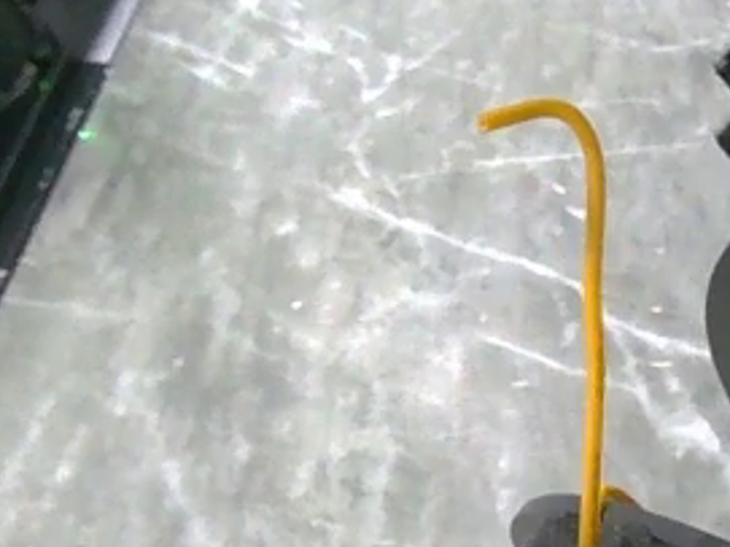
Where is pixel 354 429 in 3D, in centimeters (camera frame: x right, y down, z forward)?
(-0.2, 5.0, 38.5)

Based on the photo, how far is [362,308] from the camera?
1.351 ft

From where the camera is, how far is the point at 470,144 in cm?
43.6

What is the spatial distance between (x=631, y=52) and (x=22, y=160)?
0.784 ft

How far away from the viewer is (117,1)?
21.59 inches

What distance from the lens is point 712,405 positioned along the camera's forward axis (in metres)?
0.344

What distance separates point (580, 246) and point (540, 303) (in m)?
0.025

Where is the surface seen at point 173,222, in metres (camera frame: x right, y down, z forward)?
(-0.067, -0.018, 0.465)

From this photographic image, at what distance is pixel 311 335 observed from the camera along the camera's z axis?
1.355ft

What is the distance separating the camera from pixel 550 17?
45.9 centimetres

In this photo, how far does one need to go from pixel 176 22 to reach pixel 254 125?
0.250 ft

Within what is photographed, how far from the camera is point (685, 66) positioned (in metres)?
0.423

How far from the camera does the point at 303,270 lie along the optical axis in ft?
1.410

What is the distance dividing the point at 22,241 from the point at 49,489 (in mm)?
112

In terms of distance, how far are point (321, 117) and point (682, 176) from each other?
145mm

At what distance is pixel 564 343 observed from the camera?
1.232 ft

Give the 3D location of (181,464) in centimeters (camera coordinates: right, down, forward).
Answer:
(-5.8, 6.3, 40.2)
